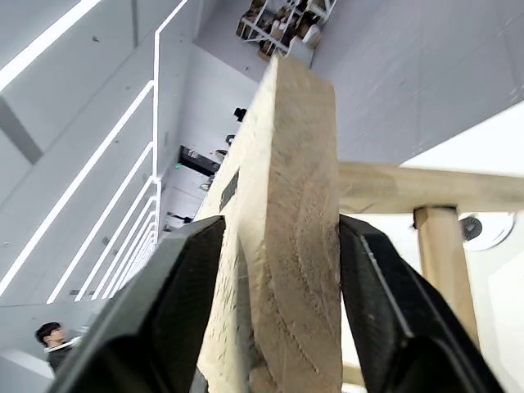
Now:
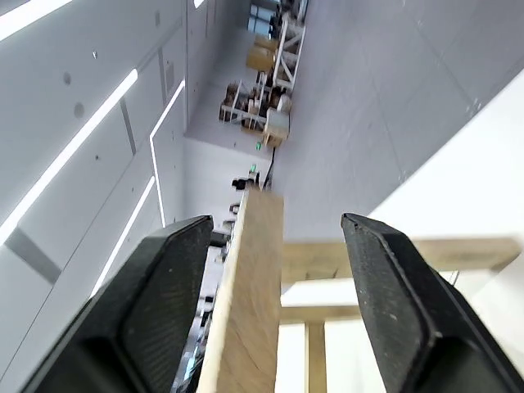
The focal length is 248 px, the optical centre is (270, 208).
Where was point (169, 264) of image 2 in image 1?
on the gripper
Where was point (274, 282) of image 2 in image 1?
moved
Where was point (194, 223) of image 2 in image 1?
on the gripper
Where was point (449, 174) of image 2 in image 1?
out of view
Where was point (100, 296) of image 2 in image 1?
on the gripper
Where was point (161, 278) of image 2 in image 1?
on the gripper
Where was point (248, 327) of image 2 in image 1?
moved
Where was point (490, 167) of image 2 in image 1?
out of view
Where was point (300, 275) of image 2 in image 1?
moved
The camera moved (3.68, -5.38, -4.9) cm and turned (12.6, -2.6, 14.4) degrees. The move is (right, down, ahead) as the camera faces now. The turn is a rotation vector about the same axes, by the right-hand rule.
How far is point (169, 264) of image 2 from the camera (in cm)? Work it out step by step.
Same point in image 1: it moves with the camera, so can't triangulate
Depth ≈ 6.7 cm
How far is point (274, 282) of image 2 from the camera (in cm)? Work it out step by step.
Same point in image 1: it moved, so can't triangulate
Depth ≈ 11.5 cm
